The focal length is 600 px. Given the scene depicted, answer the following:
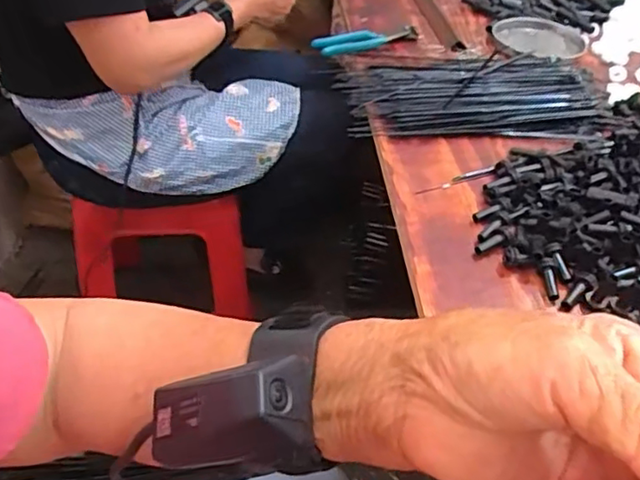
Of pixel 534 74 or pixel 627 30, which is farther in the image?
pixel 627 30

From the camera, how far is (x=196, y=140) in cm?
92.1

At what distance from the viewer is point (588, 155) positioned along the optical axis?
652mm

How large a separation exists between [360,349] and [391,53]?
2.303ft

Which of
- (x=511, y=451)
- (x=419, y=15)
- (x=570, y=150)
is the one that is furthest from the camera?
(x=419, y=15)

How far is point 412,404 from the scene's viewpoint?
220mm

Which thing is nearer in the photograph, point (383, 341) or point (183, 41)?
point (383, 341)

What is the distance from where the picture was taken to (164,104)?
3.025 feet

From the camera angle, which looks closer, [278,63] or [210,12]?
[210,12]

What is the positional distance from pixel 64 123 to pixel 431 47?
55.2 centimetres

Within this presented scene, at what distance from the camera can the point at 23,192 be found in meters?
1.448

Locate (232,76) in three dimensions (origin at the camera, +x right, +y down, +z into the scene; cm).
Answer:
(-14.9, -27.8, 101.8)

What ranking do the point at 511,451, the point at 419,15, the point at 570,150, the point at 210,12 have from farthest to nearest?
the point at 419,15 > the point at 210,12 > the point at 570,150 > the point at 511,451

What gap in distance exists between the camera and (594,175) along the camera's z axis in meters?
0.618

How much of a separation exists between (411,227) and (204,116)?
465mm

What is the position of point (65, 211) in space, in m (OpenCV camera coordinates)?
(-0.646, -0.073, 1.515)

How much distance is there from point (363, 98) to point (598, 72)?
0.341 meters

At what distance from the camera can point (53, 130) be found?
0.889m

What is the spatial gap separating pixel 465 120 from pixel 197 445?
585 millimetres

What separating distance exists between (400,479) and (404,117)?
2.428 feet

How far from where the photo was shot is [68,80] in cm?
94.8

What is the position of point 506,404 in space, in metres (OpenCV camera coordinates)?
(0.060, 0.053, 0.195)

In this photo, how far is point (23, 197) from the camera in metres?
1.451
